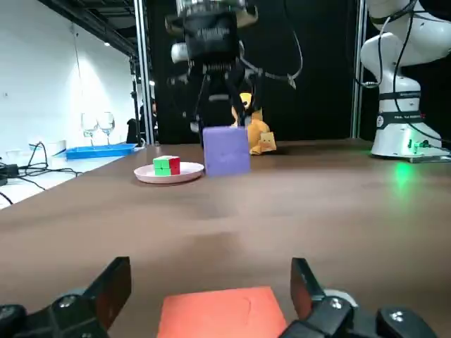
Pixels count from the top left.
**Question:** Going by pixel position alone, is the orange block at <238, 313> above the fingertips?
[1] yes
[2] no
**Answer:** 2

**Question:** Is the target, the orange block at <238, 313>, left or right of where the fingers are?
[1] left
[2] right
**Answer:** 2

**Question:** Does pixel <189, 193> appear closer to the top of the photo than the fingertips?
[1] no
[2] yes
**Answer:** 2

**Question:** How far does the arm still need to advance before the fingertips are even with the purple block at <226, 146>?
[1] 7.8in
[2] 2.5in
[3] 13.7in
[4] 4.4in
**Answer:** 1

